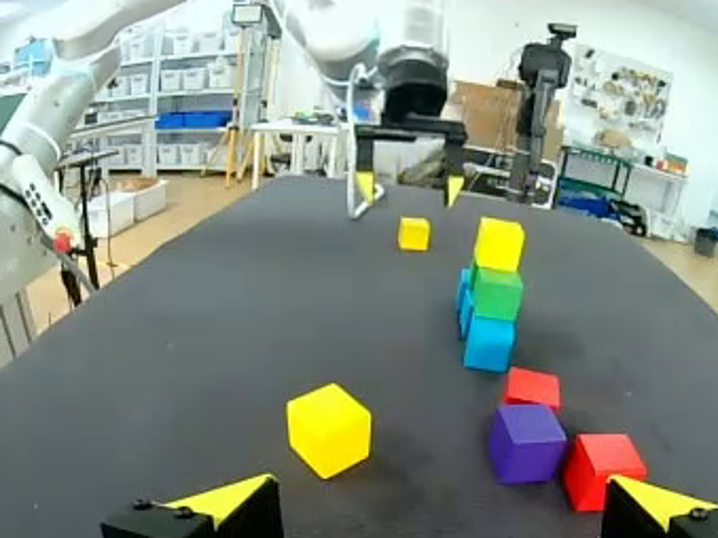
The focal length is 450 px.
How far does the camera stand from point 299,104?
4.56m

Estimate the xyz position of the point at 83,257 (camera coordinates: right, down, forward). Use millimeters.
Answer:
(-1120, -83, 1560)

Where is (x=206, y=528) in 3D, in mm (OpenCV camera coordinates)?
(-30, 45, 69)

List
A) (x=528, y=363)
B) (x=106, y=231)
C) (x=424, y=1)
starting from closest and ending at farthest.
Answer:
(x=528, y=363), (x=424, y=1), (x=106, y=231)

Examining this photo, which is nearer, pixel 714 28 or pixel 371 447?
pixel 371 447

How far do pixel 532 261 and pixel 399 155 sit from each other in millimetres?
4088

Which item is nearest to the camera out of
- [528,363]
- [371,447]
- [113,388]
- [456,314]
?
[371,447]

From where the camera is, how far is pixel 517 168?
266.9 cm

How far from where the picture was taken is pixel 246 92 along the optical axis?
4.38 metres

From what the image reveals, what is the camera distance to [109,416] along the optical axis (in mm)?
229

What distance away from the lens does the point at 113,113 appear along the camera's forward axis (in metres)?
4.78

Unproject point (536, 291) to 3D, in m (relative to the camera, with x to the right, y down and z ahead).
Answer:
(0.183, 0.021, 0.439)

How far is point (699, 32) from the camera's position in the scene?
3.41 metres

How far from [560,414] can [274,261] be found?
1.027ft

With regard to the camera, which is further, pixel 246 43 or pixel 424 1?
pixel 246 43

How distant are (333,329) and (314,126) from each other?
7.648ft

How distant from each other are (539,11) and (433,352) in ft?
15.89

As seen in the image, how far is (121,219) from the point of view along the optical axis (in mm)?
2932

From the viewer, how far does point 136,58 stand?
14.765 ft

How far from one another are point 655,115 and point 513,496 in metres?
5.17

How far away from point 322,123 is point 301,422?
2.58 meters

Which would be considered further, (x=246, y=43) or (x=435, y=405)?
(x=246, y=43)

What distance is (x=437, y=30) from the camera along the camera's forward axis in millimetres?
520
